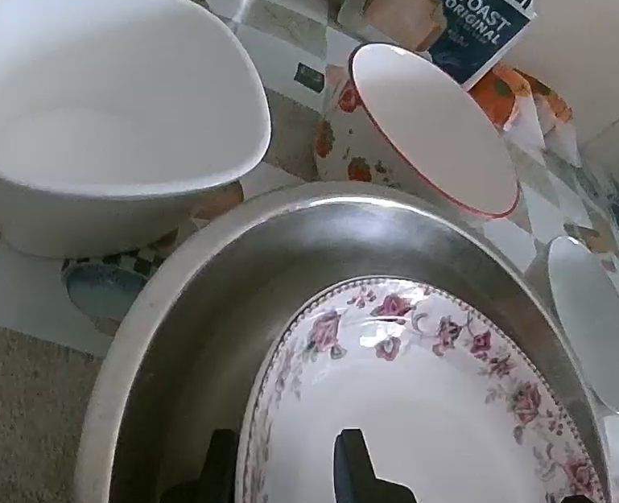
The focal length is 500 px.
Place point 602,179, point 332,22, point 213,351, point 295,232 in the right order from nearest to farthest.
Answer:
point 213,351 → point 295,232 → point 332,22 → point 602,179

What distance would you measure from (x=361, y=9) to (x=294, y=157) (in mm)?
186

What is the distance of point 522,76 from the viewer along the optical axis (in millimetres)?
495

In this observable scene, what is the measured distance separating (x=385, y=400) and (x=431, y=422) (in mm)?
26

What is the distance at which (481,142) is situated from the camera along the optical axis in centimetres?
27.9

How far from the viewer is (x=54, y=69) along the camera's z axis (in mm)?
182

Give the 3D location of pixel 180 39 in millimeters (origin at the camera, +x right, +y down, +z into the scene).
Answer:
(-52, -90, 188)

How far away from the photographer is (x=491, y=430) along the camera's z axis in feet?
0.633

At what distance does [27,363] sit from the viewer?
0.145 m

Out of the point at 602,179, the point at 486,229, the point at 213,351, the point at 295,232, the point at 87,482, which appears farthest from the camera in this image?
the point at 602,179

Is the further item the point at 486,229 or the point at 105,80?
the point at 486,229

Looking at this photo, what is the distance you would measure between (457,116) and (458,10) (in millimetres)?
128

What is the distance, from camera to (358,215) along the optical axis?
6.92 inches

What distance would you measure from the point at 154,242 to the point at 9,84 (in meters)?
0.093

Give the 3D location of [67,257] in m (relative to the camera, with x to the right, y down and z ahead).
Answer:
(-0.092, 0.000, 0.172)

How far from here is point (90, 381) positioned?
0.504ft

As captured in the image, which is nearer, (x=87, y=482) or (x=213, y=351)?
(x=87, y=482)

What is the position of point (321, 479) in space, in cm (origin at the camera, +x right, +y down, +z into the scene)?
(0.4, 6.8, 13.7)

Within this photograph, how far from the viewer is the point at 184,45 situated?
188 mm

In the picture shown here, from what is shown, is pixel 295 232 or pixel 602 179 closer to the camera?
pixel 295 232

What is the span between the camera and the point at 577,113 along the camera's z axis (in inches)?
21.44

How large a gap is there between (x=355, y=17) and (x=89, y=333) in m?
0.328

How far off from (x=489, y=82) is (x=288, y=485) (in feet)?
1.324
